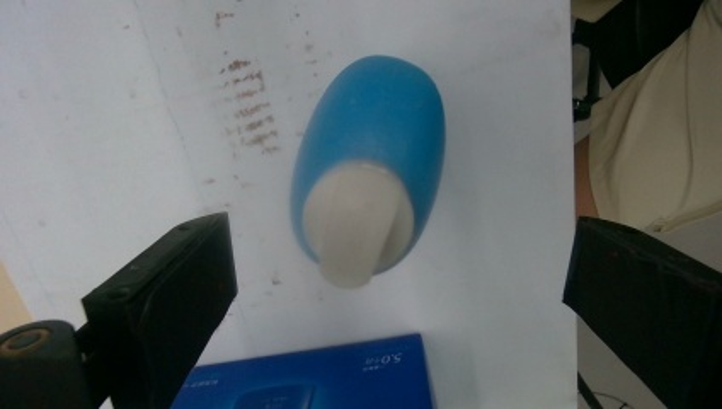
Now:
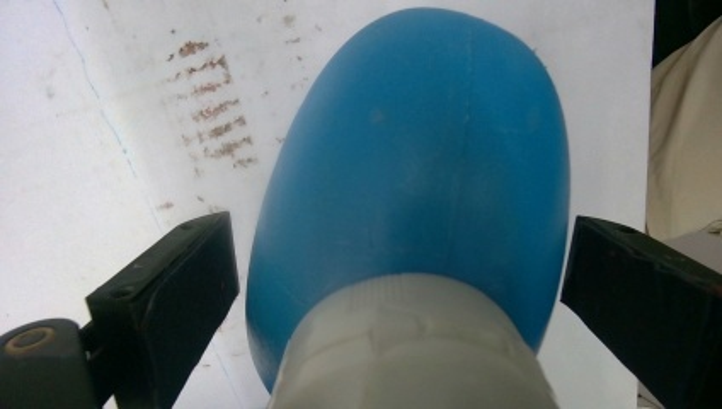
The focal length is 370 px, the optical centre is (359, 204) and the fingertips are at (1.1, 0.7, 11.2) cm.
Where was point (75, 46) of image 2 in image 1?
[155, 61]
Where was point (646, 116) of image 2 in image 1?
[570, 126]
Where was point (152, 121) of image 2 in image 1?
[204, 117]
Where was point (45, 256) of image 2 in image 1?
[113, 218]
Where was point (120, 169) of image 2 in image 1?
[177, 152]
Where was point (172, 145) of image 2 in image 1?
[218, 135]
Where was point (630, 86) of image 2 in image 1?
[555, 101]
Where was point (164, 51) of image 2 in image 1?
[218, 66]
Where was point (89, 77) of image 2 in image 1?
[162, 83]
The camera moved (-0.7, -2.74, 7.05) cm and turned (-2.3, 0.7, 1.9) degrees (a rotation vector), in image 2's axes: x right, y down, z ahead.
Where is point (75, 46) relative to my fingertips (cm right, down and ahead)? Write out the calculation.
In image 1: (155, 61)
Lens distortion: small
Corrected for the turn = (155, 61) rotated by (2.3, -0.7, -1.9) degrees = (141, 50)
Parallax in x = 141 − 75 = 66 px
Pixels from centre = 141 − 359 = -218 px
Depth = (focal length × move right − pixels from centre × move ahead) / parallax = (370 × (-0.7) − (-218) × 7.05) / 66 = (-259 − (-1536.9)) / 66 = 1277.9 / 66 = 19.4 cm
Right of the camera ≈ -15.1 cm
Down from the camera ≈ -8.4 cm
Offset = (right, down, depth) − fingertips = (-15.1, -8.4, 19.4) − (1.1, 0.7, 11.2) = (-16.2, -9.1, 8.2) cm
If I closed now, would that point be between the fingertips? no
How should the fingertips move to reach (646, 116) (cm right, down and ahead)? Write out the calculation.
In image 1: (570, 126)
Lens distortion: small
Corrected for the turn = (570, 126) rotated by (2.3, -0.7, -1.9) degrees = (563, 104)
Parallax in x = 563 − 646 = -83 px
Pixels from centre = 563 − 359 = 204 px
Depth = (focal length × move right − pixels from centre × move ahead) / parallax = (370 × (-0.7) − 204 × 7.05) / (-83) = (-259 − 1438.2) / (-83) = -1697.2 / (-83) = 20.4 cm
Right of the camera ≈ 16.0 cm
Down from the camera ≈ -4.9 cm
Offset = (right, down, depth) − fingertips = (16.0, -4.9, 20.4) − (1.1, 0.7, 11.2) = (14.9, -5.6, 9.2) cm
If I closed now, would that point be between the fingertips? no
